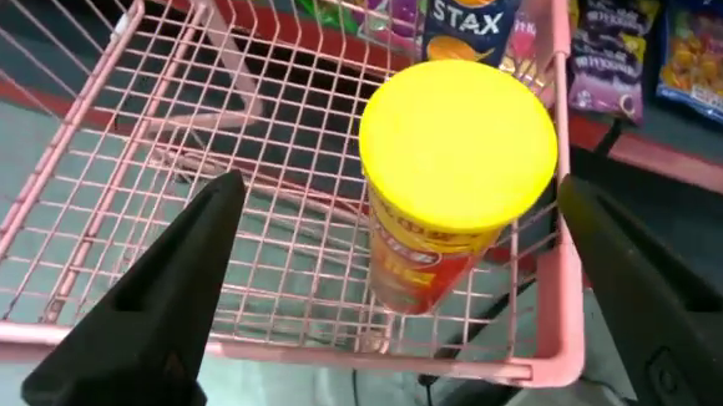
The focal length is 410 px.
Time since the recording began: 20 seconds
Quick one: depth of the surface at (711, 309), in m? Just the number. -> 0.080
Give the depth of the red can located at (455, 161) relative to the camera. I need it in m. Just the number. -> 0.141
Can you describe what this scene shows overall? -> A camera looks down at a pink wire basket or rack, where a red canister with a yellow lid stands. Colourful snack packages sit along the top of the view, and dark gripper fingers reach in from both sides. A pale surface is visible through the wire mesh.
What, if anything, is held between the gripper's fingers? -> The gripper isn't visibly holding anything; its fingers are open.
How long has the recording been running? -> 20 seconds
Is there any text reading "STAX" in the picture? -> Yes, there is.
